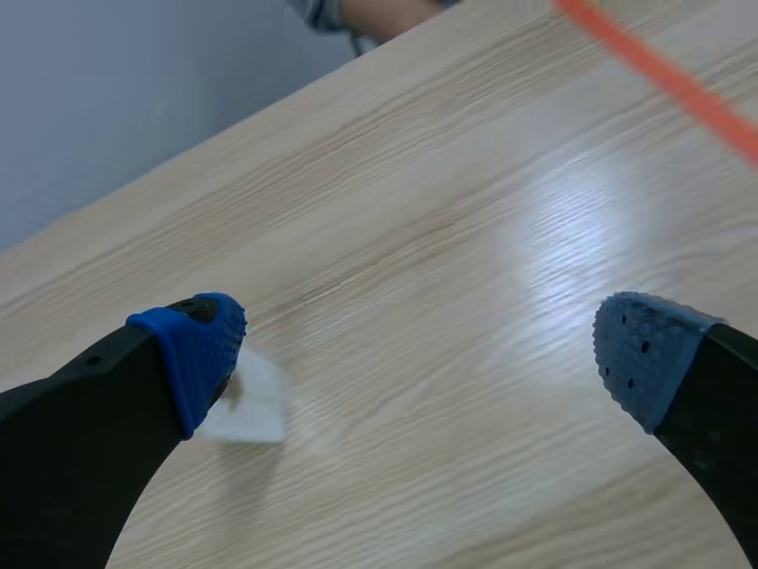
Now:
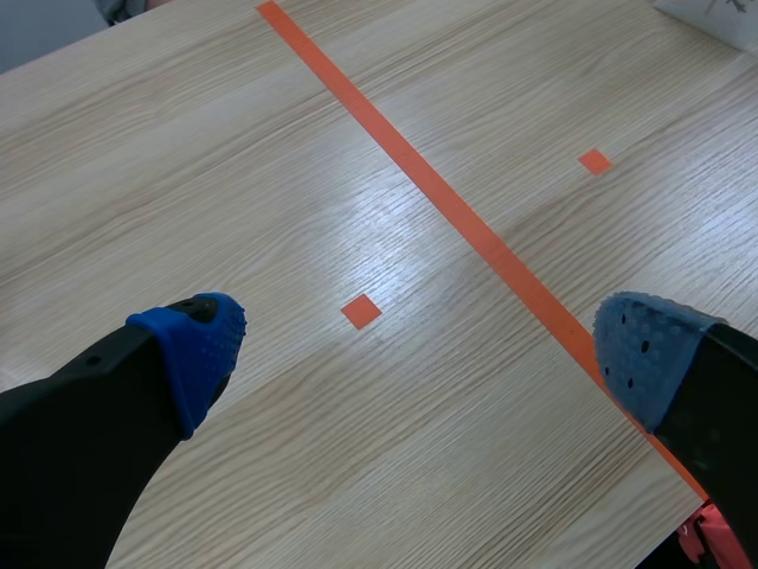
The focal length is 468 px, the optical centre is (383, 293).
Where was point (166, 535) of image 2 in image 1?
out of view
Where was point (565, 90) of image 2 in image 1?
out of view
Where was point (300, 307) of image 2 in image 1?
hidden
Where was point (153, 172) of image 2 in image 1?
[446, 202]
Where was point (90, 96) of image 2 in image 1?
[376, 118]
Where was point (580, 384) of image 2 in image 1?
out of view
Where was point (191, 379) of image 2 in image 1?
on the gripper
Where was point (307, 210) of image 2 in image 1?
[649, 260]
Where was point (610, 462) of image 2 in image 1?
out of view
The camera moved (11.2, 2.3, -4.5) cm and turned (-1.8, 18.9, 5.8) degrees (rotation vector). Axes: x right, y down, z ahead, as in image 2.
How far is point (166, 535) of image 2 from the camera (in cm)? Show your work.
In image 1: out of view, so can't triangulate
Depth by eye: about 26.7 cm
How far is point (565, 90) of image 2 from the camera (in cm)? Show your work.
In image 1: out of view, so can't triangulate
Depth by eye: about 37.3 cm
